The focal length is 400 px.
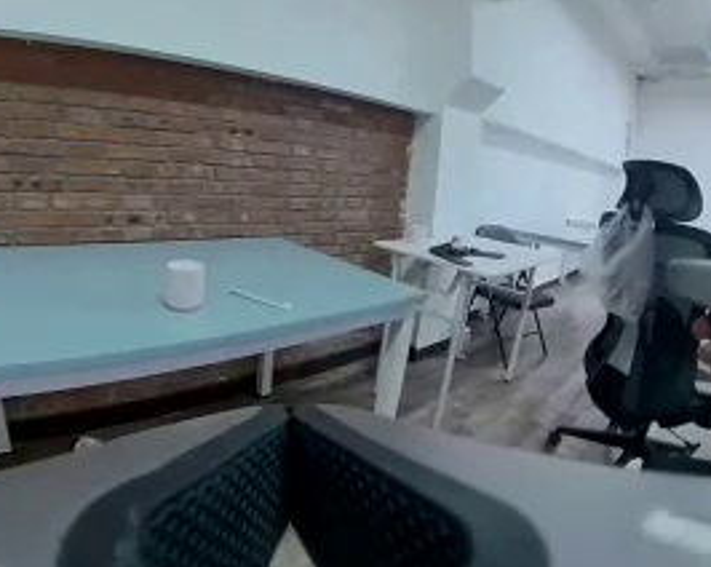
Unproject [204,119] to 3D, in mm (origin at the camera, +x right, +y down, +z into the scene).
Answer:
(-522, -574, 1264)

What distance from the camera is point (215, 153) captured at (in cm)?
133.4

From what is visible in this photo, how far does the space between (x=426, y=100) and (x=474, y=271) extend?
36.28 inches

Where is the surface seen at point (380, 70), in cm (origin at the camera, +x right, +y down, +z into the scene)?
(13.8, -90.5, 159.9)

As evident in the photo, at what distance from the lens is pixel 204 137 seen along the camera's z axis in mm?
1286

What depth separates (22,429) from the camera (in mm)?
1110

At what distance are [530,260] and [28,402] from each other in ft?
6.53

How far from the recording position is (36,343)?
1.767 ft

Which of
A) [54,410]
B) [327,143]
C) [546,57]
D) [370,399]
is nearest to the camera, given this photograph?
[54,410]

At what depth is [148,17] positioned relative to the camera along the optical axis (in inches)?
35.72

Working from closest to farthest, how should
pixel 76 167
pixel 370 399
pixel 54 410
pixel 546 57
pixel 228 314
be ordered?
pixel 228 314 → pixel 76 167 → pixel 54 410 → pixel 370 399 → pixel 546 57

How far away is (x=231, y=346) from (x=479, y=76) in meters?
1.74

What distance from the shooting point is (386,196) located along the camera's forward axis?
2034 millimetres

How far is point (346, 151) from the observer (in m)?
1.77

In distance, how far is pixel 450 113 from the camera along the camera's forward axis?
1935mm

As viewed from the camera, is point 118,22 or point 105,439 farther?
point 105,439

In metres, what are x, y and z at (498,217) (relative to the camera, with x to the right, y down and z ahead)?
(1.005, -0.431, 2.806)

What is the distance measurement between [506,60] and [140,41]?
1.84 meters

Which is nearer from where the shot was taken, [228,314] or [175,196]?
[228,314]

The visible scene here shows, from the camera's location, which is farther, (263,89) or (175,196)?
(263,89)

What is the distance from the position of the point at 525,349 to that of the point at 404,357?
5.528ft

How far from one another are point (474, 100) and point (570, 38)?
6.603ft

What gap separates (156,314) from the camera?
29.47 inches
